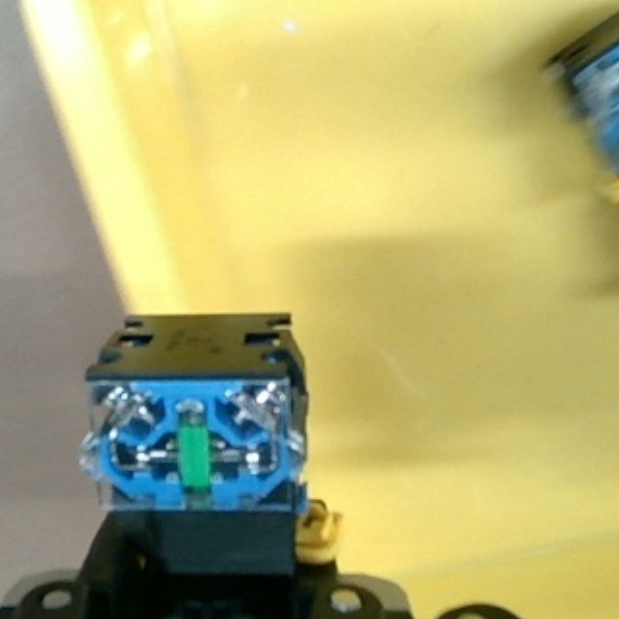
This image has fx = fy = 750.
1. fingers -> the yellow tray seen at <423, 365>: lateral, vertical, depth?
[A] right: 5.9 centimeters, up: 2.2 centimeters, forward: 7.4 centimeters
[B] right: 5.9 centimeters, down: 2.2 centimeters, forward: 7.4 centimeters
[C] left: 5.9 centimeters, down: 2.2 centimeters, forward: 7.4 centimeters
[D] left: 5.9 centimeters, up: 2.2 centimeters, forward: 7.4 centimeters
A
2. How far across, left or right, is the yellow-capped button seen at <197, 452> from the jaws?
left: 0.2 centimeters
3. need the TCP aimed at the yellow-capped button seen at <197, 452>, camera frame up or down?
[A] down
[B] up
B
